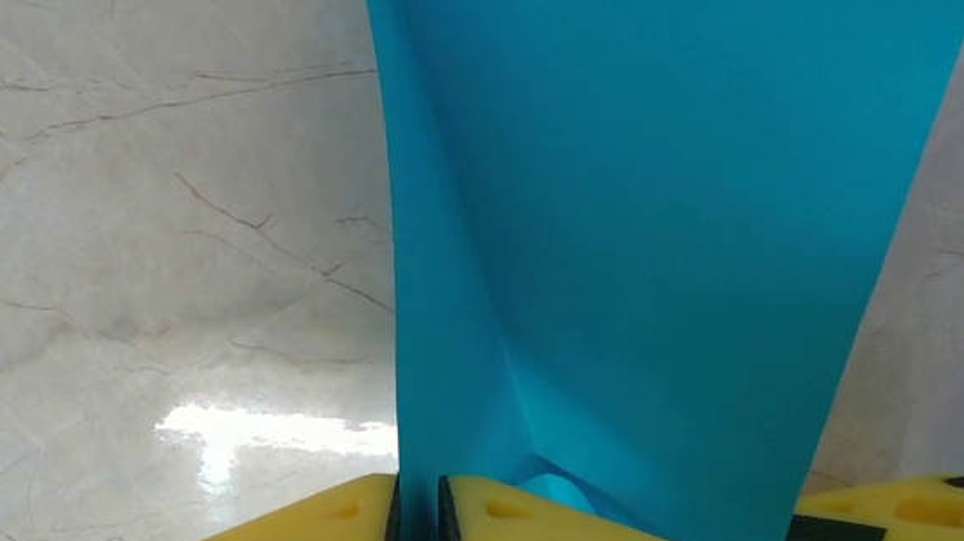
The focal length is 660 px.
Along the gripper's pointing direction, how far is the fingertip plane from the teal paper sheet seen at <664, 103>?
About 1.8 inches.
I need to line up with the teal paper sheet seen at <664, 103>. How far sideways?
1.7 inches to the right.
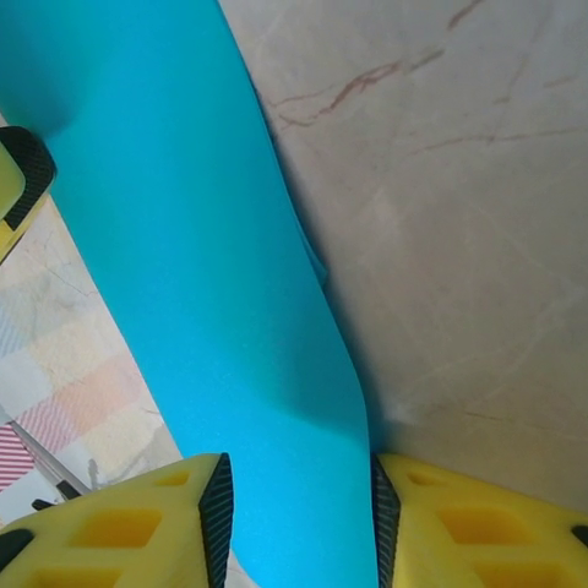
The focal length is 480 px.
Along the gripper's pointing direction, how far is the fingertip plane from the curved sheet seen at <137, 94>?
About 1.0 inches.
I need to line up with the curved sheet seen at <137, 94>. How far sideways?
1.2 inches to the left.
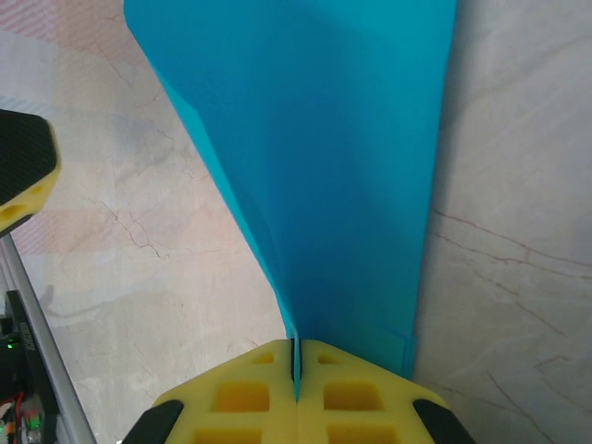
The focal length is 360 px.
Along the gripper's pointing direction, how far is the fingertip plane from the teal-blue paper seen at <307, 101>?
About 0.8 inches.
